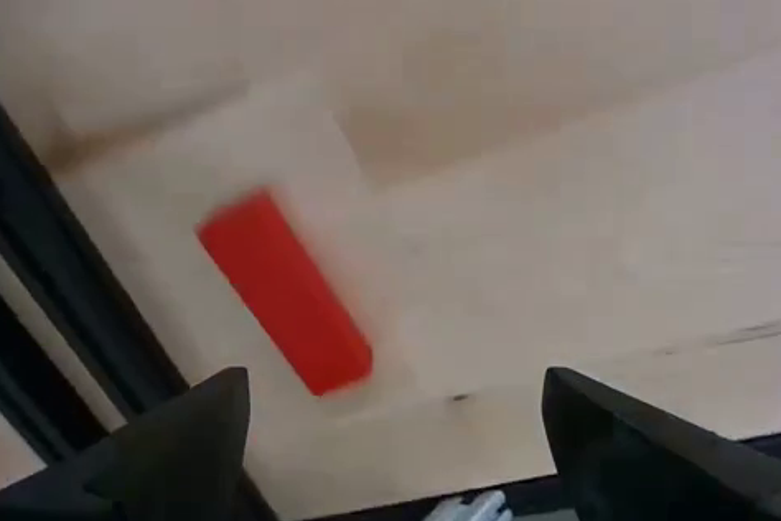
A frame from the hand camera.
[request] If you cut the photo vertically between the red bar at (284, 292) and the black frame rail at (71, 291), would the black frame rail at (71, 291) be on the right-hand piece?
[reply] no
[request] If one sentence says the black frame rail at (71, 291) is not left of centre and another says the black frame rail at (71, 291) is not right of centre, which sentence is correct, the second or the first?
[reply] the second
